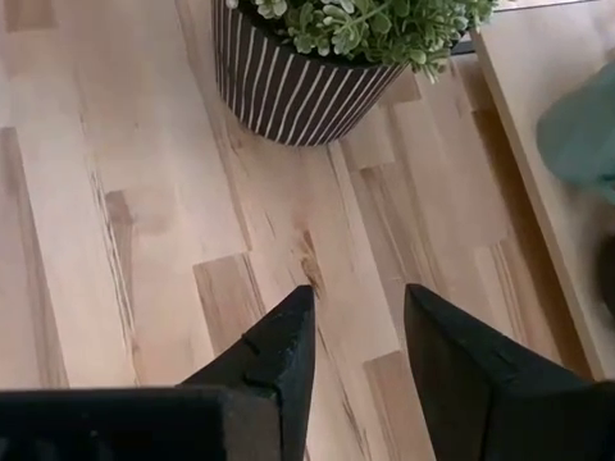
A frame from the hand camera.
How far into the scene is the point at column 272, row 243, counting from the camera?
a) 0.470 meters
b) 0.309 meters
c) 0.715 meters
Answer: b
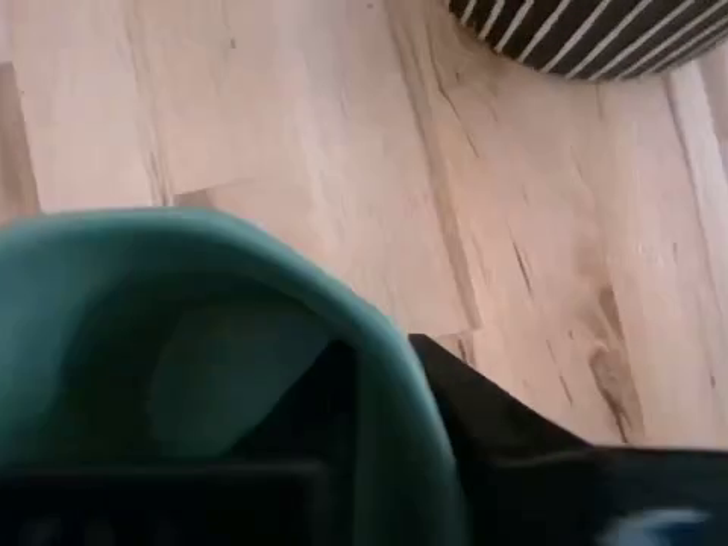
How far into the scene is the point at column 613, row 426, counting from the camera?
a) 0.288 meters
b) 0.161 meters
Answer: b
